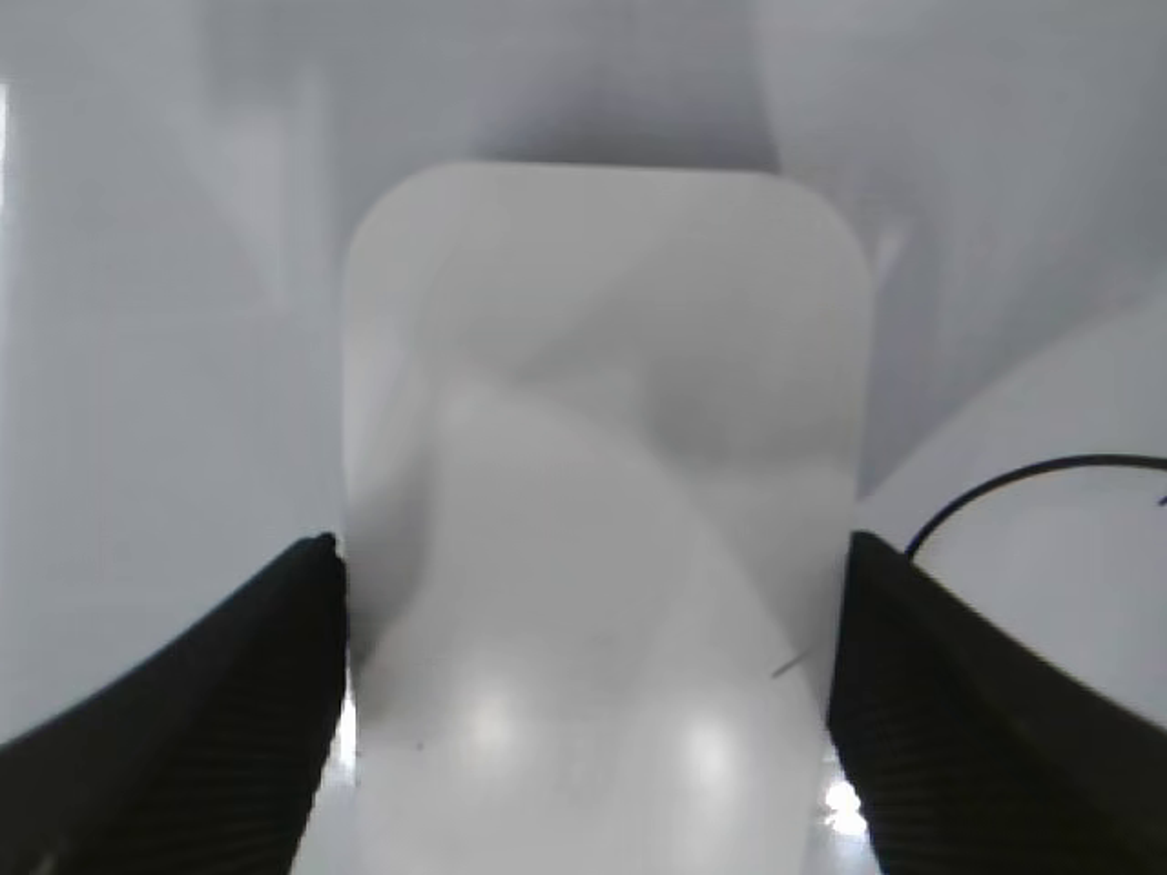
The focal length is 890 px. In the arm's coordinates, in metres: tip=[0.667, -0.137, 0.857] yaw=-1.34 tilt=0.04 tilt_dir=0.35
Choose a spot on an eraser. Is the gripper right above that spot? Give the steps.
Eraser: pixel (602, 513)
Going straight down, the gripper lands at: (579, 592)
Gap right in the picture: about 0.002 m
Gap up in the picture: about 0.014 m
Picture right, in the arm's axes = (cos(yaw), sin(yaw)) = (cos(-1.34), sin(-1.34)) = (0.229, -0.973)
Picture up, in the arm's axes = (-sin(yaw), cos(yaw)) = (0.973, 0.229)
Move = gap right * picture right + gap up * picture up = 0.002 * (0.229, -0.973) + 0.014 * (0.973, 0.229) = (0.014, 0.001) m
New position = tip + move = (0.667, -0.137) + (0.014, 0.001) = (0.681, -0.136) m
Distance to move = sqrt(0.014^2 + 0.001^2) = 0.014 m
Lined up (within 0.02 m)? 0.014 < 0.02, so yes
